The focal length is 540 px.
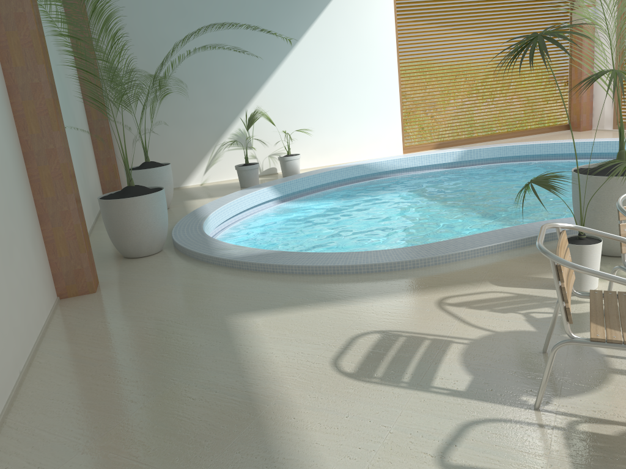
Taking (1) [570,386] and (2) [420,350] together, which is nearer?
(1) [570,386]

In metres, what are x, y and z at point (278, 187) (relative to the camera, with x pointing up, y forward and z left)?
(0.75, 8.64, 0.55)

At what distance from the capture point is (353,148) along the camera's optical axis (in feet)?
34.7

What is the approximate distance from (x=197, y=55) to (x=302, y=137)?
2.35 m

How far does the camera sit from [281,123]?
1006 centimetres

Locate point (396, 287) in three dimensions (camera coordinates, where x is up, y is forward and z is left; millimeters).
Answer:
(-390, 3996, -615)

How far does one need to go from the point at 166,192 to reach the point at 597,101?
9118mm

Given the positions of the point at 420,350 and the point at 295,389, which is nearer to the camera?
the point at 295,389

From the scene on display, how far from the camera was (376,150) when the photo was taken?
10706 mm

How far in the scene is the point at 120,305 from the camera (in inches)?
167

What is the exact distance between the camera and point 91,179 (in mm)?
8021

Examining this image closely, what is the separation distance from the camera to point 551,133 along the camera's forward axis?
11.7 m

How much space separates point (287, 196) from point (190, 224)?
9.08 ft

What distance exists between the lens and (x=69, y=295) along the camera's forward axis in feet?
14.9

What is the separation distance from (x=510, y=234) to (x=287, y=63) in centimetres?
639

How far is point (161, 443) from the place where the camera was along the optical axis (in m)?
2.45

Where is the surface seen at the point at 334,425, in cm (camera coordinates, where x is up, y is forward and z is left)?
(-86, 244, -10)

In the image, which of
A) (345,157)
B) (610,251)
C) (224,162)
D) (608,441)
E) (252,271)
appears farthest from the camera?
(345,157)

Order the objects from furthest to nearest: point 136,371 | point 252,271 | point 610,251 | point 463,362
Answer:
point 252,271 > point 610,251 > point 136,371 > point 463,362

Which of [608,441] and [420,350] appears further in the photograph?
[420,350]

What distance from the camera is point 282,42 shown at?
32.0 feet

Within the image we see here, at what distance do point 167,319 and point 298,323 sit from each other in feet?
3.27

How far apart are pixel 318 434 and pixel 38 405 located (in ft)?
5.15
